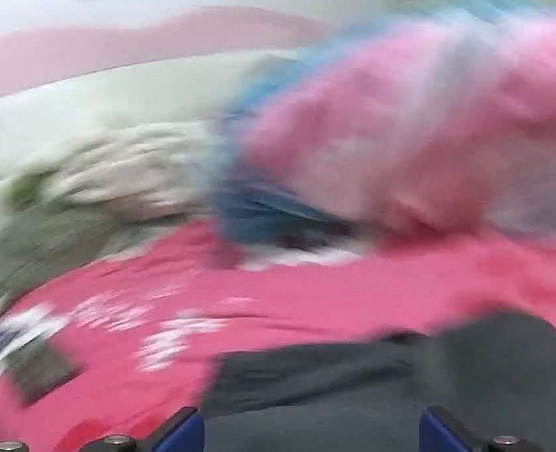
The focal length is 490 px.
Input: When you look at this picture and think about how far things are from the camera, which would you say is nearer, the spot at pixel (14, 271) or the spot at pixel (443, 26)?
Output: spot at pixel (443, 26)
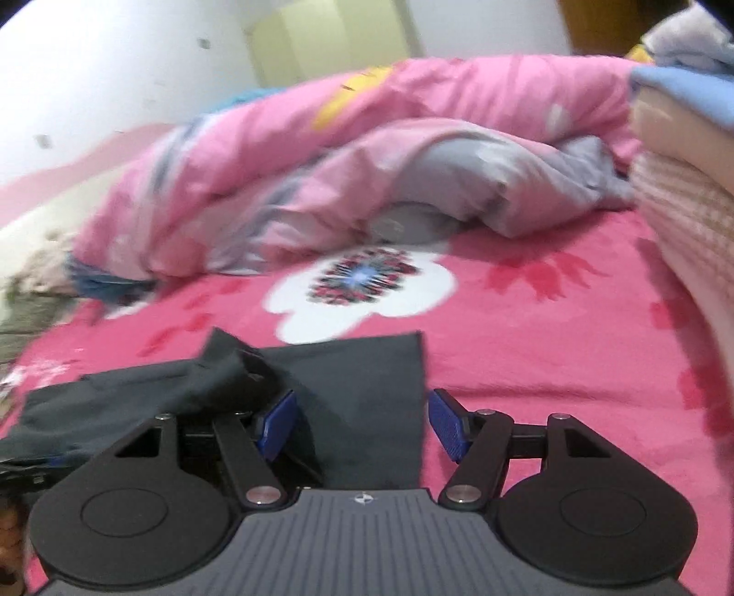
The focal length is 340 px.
Input: When you look at this picture and think about how far things are from the camera, which would you say is nearer, the spot at pixel (478, 349) or the spot at pixel (149, 83)?
Output: spot at pixel (478, 349)
